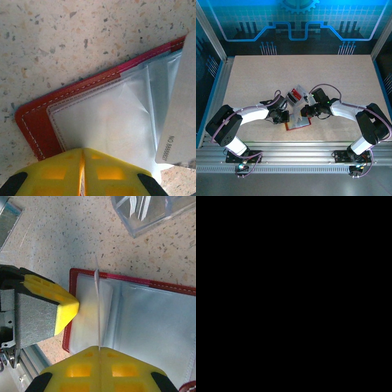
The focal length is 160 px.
<question>What two moves in the plane normal to the approach direction would put the TCP in line with the plastic sleeve at pixel (104,122)?</question>
<answer>13 mm to the right, then 18 mm up</answer>
<question>Distance and direction, both horizontal and vertical, from the gripper's aim to the pale card at pixel (188,106)?</question>
<answer>50 mm to the right, then 35 mm up</answer>
<question>remaining gripper advance to the plastic sleeve at pixel (104,122)?</question>
<answer>approximately 9 mm</answer>
